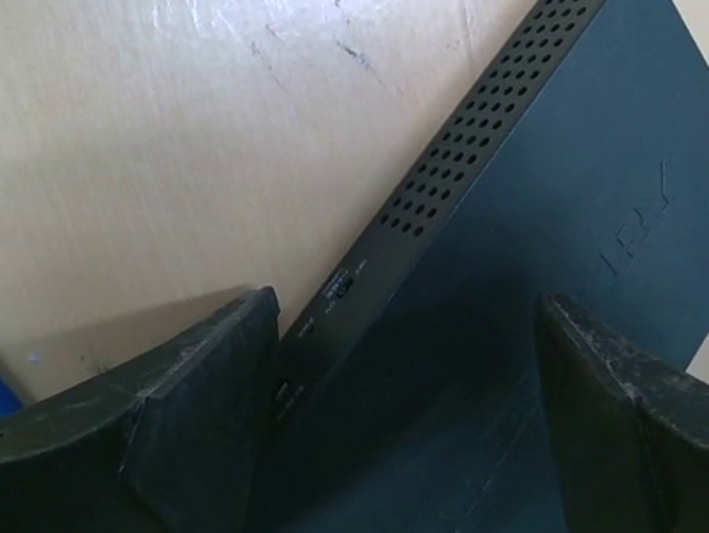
measured depth of the spot at (508, 55): 16.1 centimetres
deeper of the spot at (71, 348) and the spot at (408, 173): the spot at (408, 173)
the spot at (208, 69) camera depth: 13.8 centimetres
true distance the spot at (208, 69) to the spot at (395, 424): 8.0 centimetres
true distance the spot at (508, 55) to the spot at (208, 2): 7.1 centimetres
lens-to-spot at (395, 424) distance: 14.3 centimetres
depth to the spot at (431, 385): 14.4 centimetres
